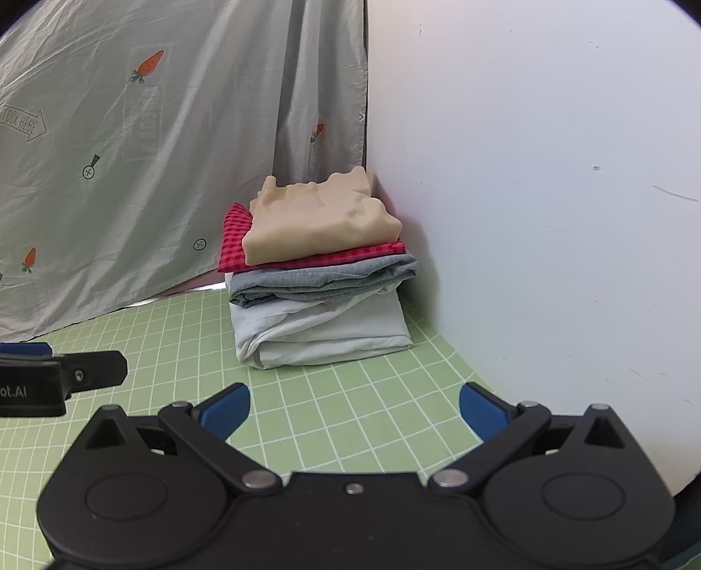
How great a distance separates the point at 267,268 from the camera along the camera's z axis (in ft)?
1.326

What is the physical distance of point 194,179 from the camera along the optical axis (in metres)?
0.526

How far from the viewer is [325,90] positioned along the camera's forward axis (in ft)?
1.677

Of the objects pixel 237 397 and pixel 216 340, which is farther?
pixel 216 340

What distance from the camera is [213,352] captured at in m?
0.469

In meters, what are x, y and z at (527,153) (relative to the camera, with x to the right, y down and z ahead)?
(0.162, -0.146, 0.259)

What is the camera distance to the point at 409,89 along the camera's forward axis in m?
0.406

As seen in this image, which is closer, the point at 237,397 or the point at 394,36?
the point at 237,397

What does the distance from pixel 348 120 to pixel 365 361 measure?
0.440 metres

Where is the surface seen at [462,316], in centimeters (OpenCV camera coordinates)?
(13.9, 1.4, 42.5)

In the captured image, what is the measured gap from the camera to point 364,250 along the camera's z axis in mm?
422

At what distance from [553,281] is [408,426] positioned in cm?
22.1

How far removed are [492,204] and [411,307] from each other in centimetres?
25.5

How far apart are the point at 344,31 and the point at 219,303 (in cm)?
57.6

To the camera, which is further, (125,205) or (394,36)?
(125,205)

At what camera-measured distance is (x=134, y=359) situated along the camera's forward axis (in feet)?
1.469

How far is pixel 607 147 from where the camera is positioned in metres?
0.176

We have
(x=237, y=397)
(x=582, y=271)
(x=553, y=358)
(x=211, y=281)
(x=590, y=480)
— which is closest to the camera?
(x=590, y=480)

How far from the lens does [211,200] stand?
56.2cm

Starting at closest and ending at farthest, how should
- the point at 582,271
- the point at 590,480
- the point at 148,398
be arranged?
the point at 590,480 → the point at 582,271 → the point at 148,398

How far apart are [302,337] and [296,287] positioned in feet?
0.222

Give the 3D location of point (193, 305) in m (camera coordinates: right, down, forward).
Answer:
(-0.322, -0.001, 0.584)

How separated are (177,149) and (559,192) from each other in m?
0.591
